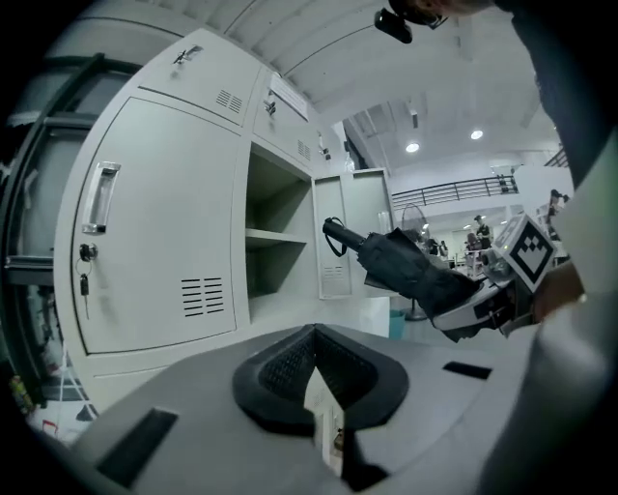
the umbrella seen at (x=407, y=267) ↔ the surface at (x=225, y=131) distance (centimeters): 43.3
distance between the surface at (x=359, y=148) and the surface at (x=376, y=358) (centimeters): 610.5
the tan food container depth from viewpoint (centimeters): No tan food container in this image
depth to the surface at (x=372, y=282) (centimeters): 21.8
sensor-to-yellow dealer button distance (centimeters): Not found
